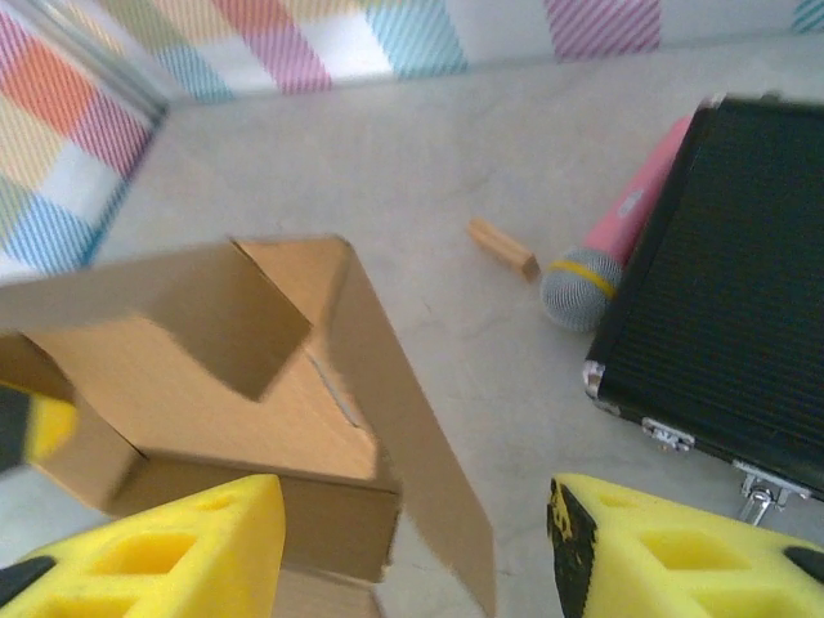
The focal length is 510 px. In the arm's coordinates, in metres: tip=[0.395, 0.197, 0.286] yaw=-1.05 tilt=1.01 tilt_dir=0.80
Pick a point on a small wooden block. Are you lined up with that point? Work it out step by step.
Small wooden block: pixel (502, 247)
Spot straight below the gripper: (588, 556)
Error right in the image ≈ -0.022 m
Error up in the image ≈ 0.206 m
Image right, in the arm's axes = (cos(yaw), sin(yaw)) = (cos(-1.05), sin(-1.05)) = (0.498, -0.867)
Image up, in the arm's axes = (-sin(yaw), cos(yaw)) = (0.867, 0.498)
Move = error right × image right + error up × image up = -0.022 × (0.498, -0.867) + 0.206 × (0.867, 0.498) = (0.168, 0.122) m
New position = tip + move = (0.395, 0.197) + (0.168, 0.122) = (0.563, 0.319) m
Length of the move = √(0.168² + 0.122²) = 0.208 m
Lined up (within 0.02 m)? 0.208 ≥ 0.02, so no
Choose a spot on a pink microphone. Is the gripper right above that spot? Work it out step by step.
Pink microphone: pixel (621, 219)
Spot straight below the gripper: (588, 556)
Error right in the image ≈ 0.061 m
Error up in the image ≈ 0.200 m
Image right, in the arm's axes = (cos(yaw), sin(yaw)) = (cos(-1.05), sin(-1.05)) = (0.498, -0.867)
Image up, in the arm's axes = (-sin(yaw), cos(yaw)) = (0.867, 0.498)
Move = error right × image right + error up × image up = 0.061 × (0.498, -0.867) + 0.200 × (0.867, 0.498) = (0.204, 0.047) m
New position = tip + move = (0.395, 0.197) + (0.204, 0.047) = (0.599, 0.244) m
Length of the move = √(0.204² + 0.047²) = 0.209 m
Lined up (within 0.02 m)? 0.209 ≥ 0.02, so no
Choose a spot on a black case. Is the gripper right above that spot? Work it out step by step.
Black case: pixel (721, 258)
Spot straight below the gripper: (588, 556)
Error right in the image ≈ 0.102 m
Error up in the image ≈ 0.140 m
Image right, in the arm's axes = (cos(yaw), sin(yaw)) = (cos(-1.05), sin(-1.05)) = (0.498, -0.867)
Image up, in the arm's axes = (-sin(yaw), cos(yaw)) = (0.867, 0.498)
Move = error right × image right + error up × image up = 0.102 × (0.498, -0.867) + 0.140 × (0.867, 0.498) = (0.172, -0.019) m
New position = tip + move = (0.395, 0.197) + (0.172, -0.019) = (0.567, 0.178) m
Length of the move = √(0.172² + (-0.019)²) = 0.173 m
Lined up (within 0.02 m)? 0.173 ≥ 0.02, so no
